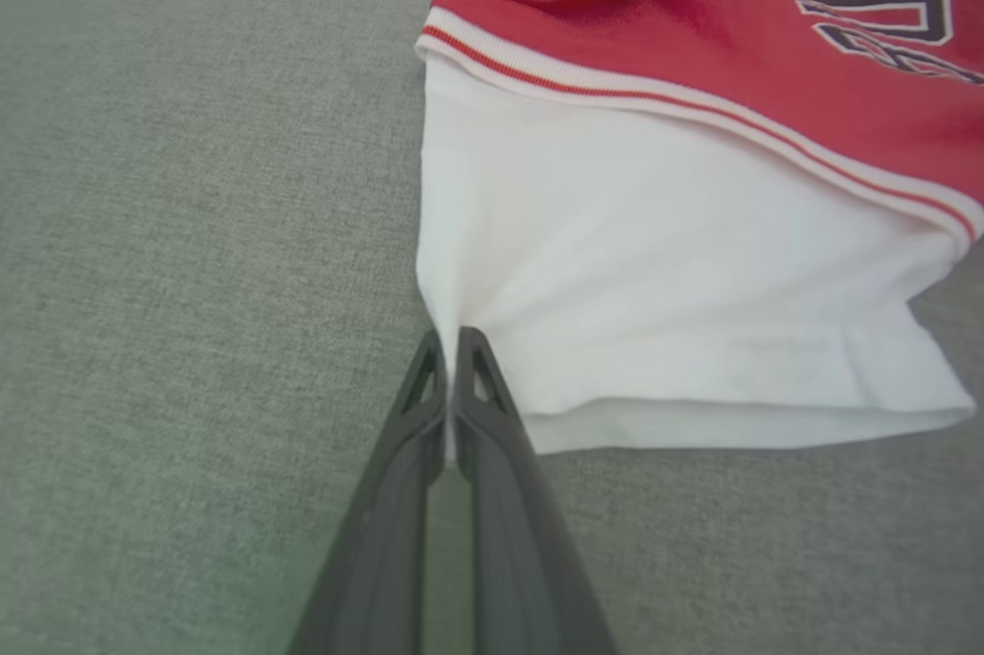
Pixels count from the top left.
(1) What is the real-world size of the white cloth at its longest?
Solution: I'd put the white cloth at 13.2 cm.
